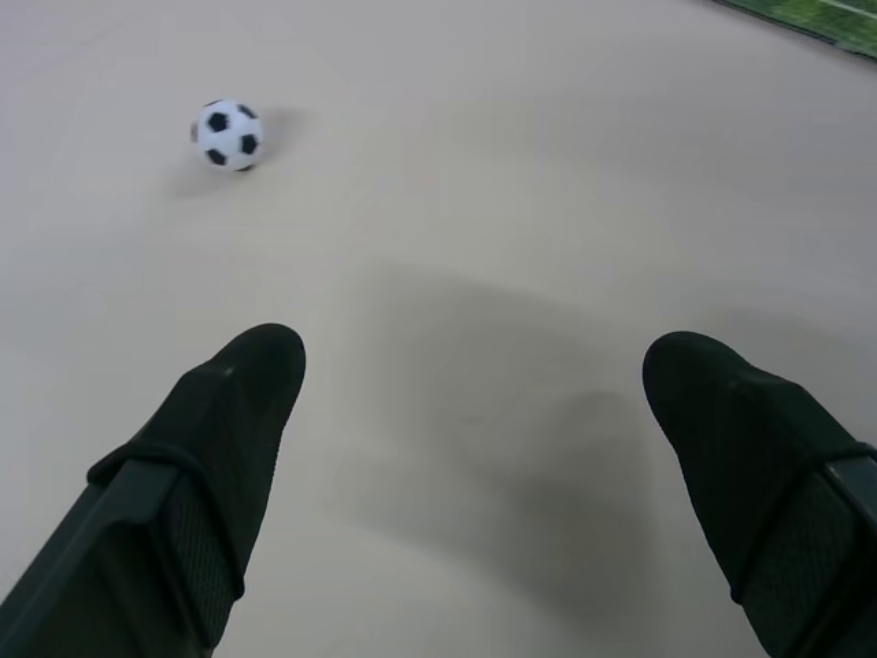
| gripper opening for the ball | 0.9 in. |
